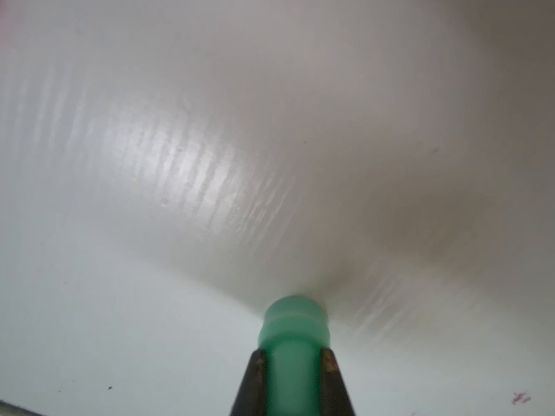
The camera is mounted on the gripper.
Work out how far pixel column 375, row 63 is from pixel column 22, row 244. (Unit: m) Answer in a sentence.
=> Going straight from pixel column 375, row 63 to pixel column 22, row 244 covers 0.129 m.
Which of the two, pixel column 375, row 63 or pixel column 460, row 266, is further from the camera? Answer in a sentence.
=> Between pixel column 375, row 63 and pixel column 460, row 266, the one lying at greater depth is pixel column 460, row 266.
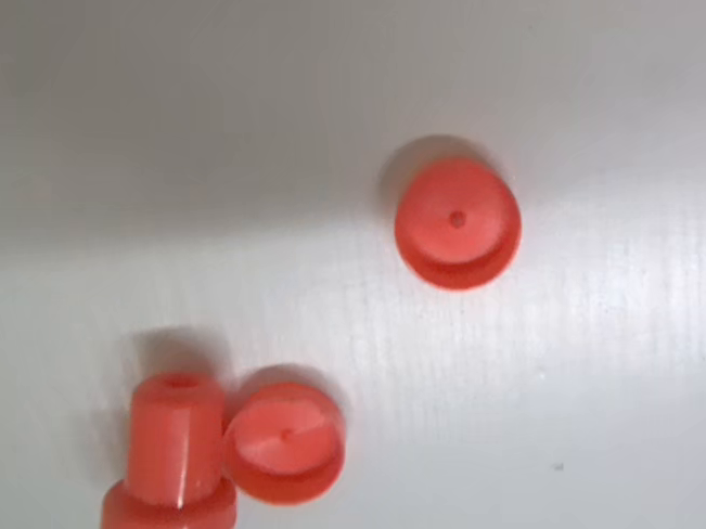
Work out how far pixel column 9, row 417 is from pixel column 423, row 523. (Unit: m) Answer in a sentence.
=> Going straight from pixel column 9, row 417 to pixel column 423, row 523 covers 0.095 m.
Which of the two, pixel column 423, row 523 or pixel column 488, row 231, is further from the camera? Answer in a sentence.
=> Between pixel column 423, row 523 and pixel column 488, row 231, the one lying at greater depth is pixel column 423, row 523.
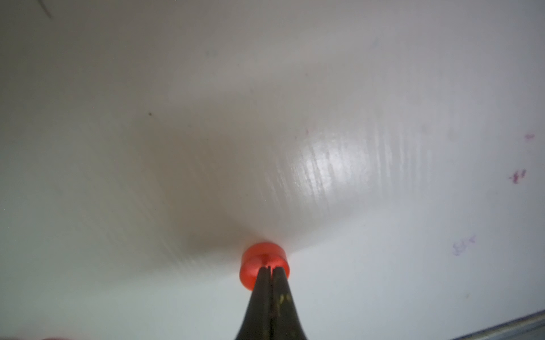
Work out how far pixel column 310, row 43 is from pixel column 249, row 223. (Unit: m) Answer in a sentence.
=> Going straight from pixel column 310, row 43 to pixel column 249, row 223 covers 0.078 m.
